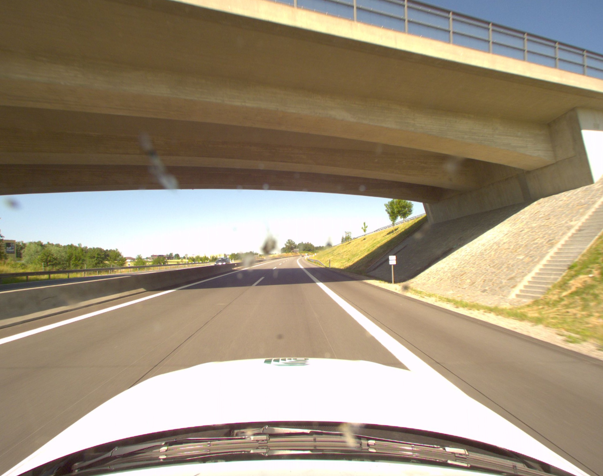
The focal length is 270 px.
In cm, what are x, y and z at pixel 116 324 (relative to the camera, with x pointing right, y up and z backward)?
(-429, -199, -596)

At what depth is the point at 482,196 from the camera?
73.5 ft

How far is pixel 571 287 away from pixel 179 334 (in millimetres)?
11824

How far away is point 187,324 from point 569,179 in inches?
796

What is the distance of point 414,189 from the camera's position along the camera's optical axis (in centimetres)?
2667

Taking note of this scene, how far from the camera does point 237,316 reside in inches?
269

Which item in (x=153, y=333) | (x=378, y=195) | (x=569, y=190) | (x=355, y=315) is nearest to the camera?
(x=153, y=333)

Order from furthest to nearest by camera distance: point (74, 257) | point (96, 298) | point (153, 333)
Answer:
1. point (74, 257)
2. point (96, 298)
3. point (153, 333)

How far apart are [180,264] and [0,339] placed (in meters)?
49.0

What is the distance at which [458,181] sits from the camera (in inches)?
833

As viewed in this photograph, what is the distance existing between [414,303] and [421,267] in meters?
12.2

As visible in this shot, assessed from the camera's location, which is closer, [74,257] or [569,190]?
[569,190]

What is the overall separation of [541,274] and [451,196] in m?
16.3

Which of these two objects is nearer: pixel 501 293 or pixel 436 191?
pixel 501 293

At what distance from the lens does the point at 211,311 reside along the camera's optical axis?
24.3ft

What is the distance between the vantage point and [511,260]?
13.0 metres

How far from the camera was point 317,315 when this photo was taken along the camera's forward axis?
6.87 meters

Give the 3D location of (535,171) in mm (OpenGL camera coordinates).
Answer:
(13807, 3855, -17628)

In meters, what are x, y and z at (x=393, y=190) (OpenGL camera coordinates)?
(8.17, 4.19, -25.74)

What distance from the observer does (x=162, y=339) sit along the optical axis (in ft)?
15.8

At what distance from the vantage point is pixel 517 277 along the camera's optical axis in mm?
11459

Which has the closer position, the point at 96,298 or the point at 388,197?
the point at 96,298

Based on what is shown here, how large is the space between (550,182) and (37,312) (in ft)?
78.8
